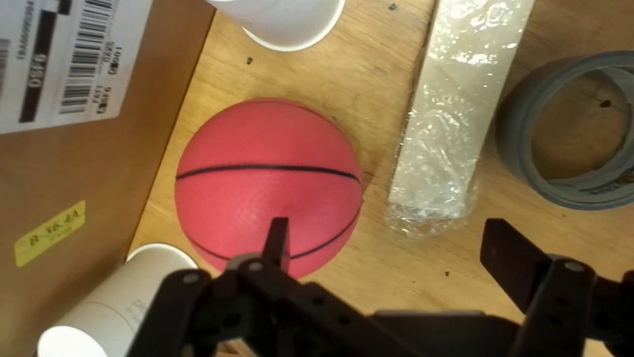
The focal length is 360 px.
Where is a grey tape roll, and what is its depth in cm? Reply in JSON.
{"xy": [515, 129], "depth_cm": 22.1}
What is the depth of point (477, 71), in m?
0.242
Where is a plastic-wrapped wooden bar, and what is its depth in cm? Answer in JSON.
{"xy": [446, 124], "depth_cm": 25.8}
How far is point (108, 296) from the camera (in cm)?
28.4
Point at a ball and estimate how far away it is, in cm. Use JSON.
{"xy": [267, 192], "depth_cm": 18.6}
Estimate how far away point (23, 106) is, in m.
0.162
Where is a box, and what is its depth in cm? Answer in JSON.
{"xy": [74, 169], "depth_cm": 21.5}
